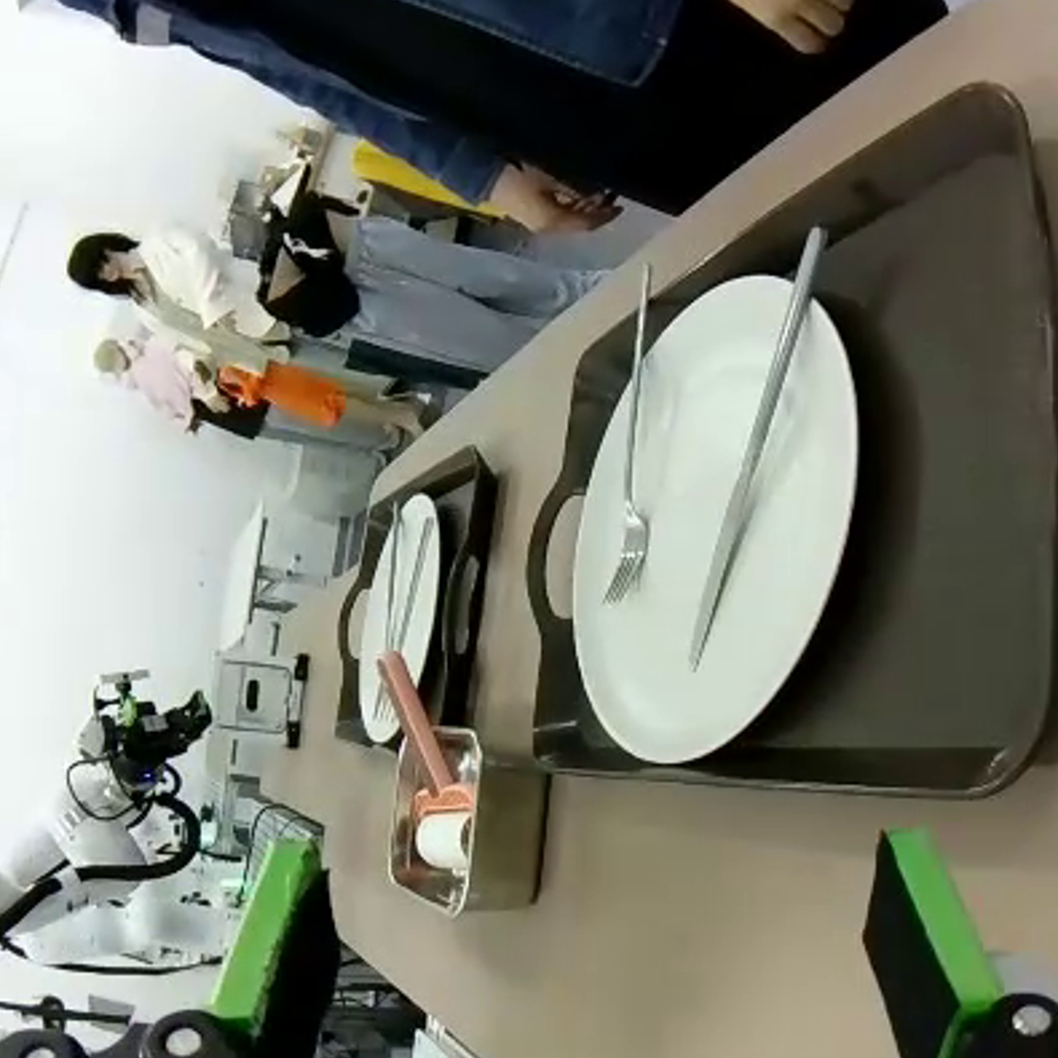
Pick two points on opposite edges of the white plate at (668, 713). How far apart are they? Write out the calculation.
Physical span ≈ 25.9 cm
Edges: (650, 758), (780, 280)
Apparent span = √((780 - 650)² + (758 - 280)²) = 495 px
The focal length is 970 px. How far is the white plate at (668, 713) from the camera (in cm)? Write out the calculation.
Depth = focal length · physical span / apparent span = 970 · 25.9 / 495 = 50.8 cm
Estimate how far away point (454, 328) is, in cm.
279.0
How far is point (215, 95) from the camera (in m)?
3.81
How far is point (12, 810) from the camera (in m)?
3.92
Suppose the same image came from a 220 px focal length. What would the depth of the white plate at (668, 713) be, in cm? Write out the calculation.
Depth = focal length · physical span / apparent span = 220 · 25.9 / 495 = 11.5 cm
